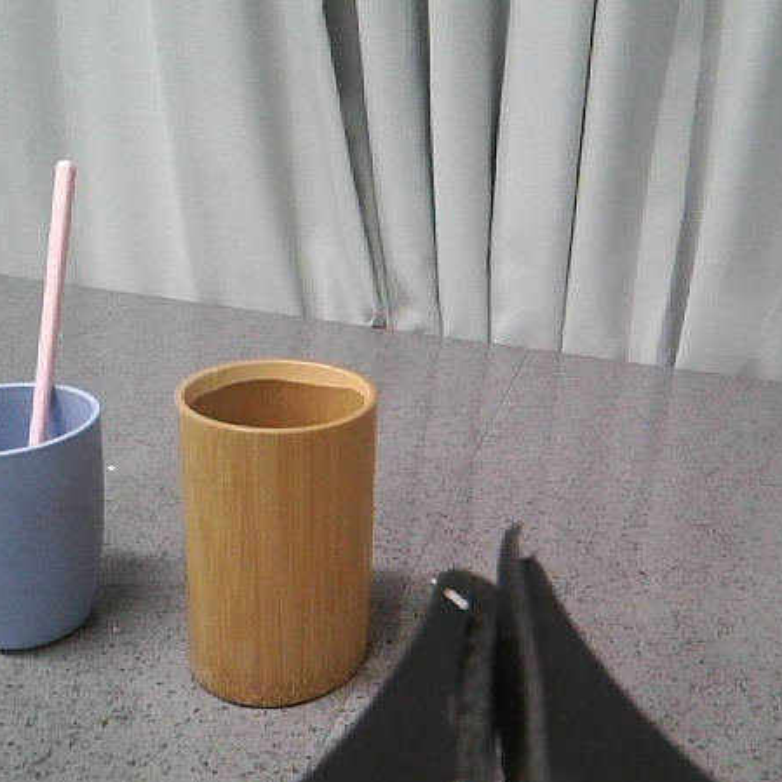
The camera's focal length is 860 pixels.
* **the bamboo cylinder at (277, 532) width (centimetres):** 7.6
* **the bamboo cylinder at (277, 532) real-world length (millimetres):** 151
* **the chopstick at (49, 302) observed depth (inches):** 15.0
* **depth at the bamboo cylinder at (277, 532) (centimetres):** 33.8
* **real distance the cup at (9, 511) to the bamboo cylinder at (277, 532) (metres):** 0.115
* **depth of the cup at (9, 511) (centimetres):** 35.5
